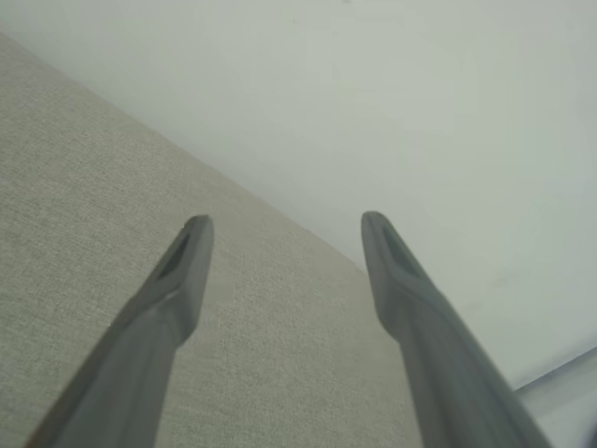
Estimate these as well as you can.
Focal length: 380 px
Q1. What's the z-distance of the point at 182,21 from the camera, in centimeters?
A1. 48.7 centimeters

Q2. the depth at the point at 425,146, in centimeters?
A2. 64.9 centimeters

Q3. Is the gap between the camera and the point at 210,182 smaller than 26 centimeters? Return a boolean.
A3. false

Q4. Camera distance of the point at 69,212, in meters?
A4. 0.250 meters

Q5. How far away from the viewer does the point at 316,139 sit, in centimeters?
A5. 61.5 centimeters

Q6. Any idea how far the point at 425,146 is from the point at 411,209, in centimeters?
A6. 13.5 centimeters

